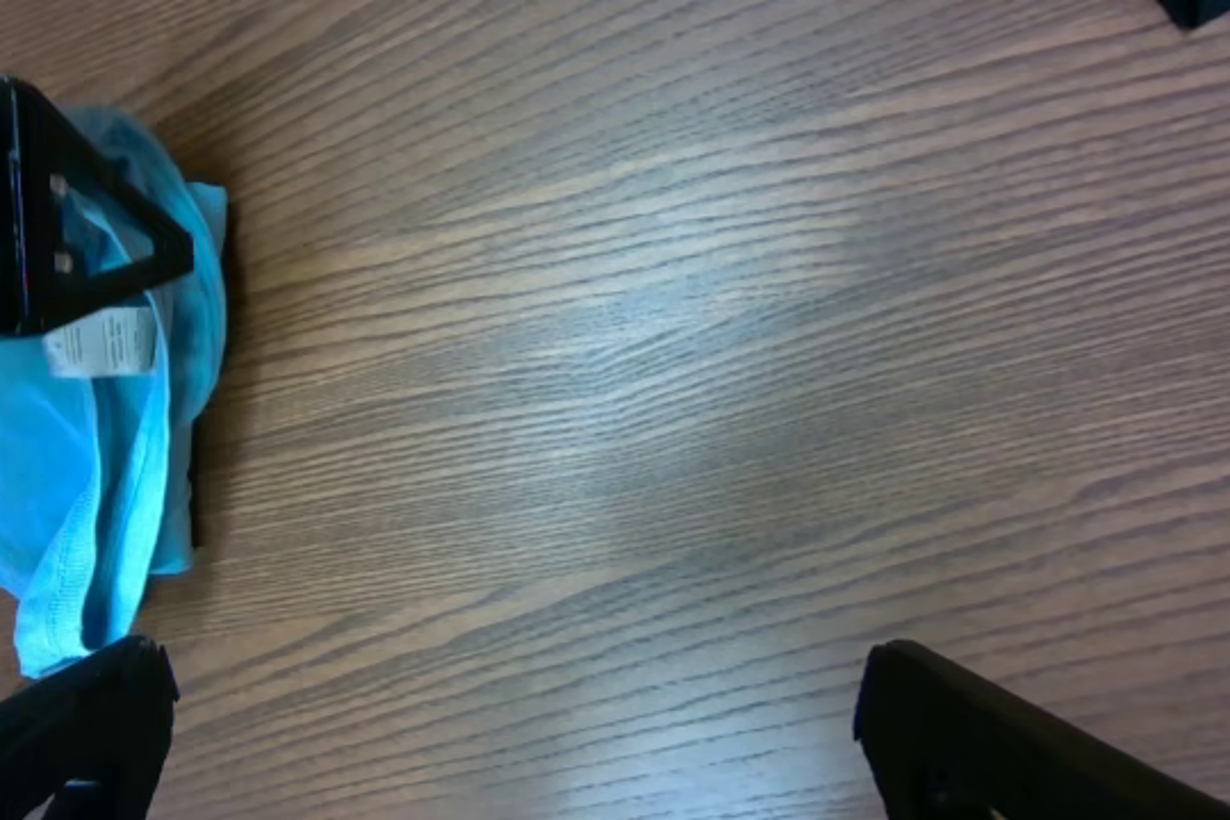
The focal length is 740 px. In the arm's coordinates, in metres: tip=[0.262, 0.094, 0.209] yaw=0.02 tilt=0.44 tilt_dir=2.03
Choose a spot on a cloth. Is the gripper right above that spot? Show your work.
Cloth: pixel (23, 463)
Going straight down, the gripper lands at: (619, 474)
Error right in the image ~ -0.250 m
Error up in the image ~ 0.002 m
Image right, in the arm's axes = (cos(yaw), sin(yaw)) = (cos(0.02), sin(0.02)) = (1.000, 0.020)
Image up, in the arm's axes = (-sin(yaw), cos(yaw)) = (-0.020, 1.000)
Move = error right * image right + error up * image up = -0.250 * (1.000, 0.020) + 0.002 * (-0.020, 1.000) = (-0.250, -0.003) m
New position = tip + move = (0.262, 0.094) + (-0.250, -0.003) = (0.012, 0.091) m
Distance to move = sqrt((-0.250)**2 + (-0.003)**2) = 0.250 m
Lined up (within 0.02 m)? 0.250 >= 0.02, so no
